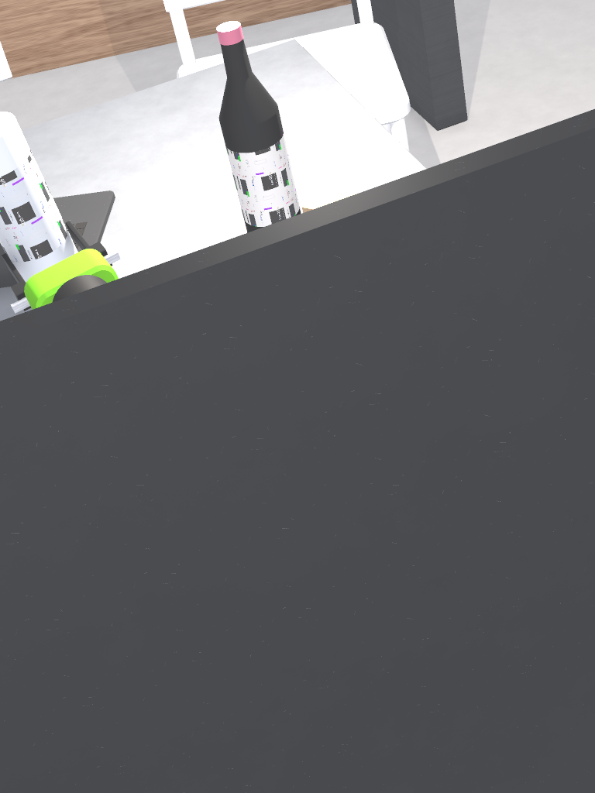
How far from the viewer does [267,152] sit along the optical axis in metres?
1.622

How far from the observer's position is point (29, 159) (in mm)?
1420

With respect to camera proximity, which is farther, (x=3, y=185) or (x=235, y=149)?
(x=235, y=149)

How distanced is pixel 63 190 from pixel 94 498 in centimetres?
126.1

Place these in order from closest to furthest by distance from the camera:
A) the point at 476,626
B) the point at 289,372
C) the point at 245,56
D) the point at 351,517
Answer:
the point at 289,372
the point at 351,517
the point at 476,626
the point at 245,56

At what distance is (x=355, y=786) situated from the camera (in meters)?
1.026

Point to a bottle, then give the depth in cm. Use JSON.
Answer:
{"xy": [28, 207], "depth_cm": 143.0}

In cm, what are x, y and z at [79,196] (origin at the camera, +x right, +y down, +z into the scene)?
(-32.2, -29.6, 190.8)

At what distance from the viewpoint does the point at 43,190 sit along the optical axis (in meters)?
1.444

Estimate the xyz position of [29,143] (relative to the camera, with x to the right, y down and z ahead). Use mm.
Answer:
(-436, -412, 2104)

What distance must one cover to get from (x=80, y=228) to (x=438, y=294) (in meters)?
1.136

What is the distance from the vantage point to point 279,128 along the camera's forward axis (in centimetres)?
162.3

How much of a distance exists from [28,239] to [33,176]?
0.235ft

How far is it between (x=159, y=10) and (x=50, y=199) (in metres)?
2.633

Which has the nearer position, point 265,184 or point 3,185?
point 3,185

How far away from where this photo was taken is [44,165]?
203.4 cm

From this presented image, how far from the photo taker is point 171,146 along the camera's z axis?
2001 mm

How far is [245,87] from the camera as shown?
1.583m
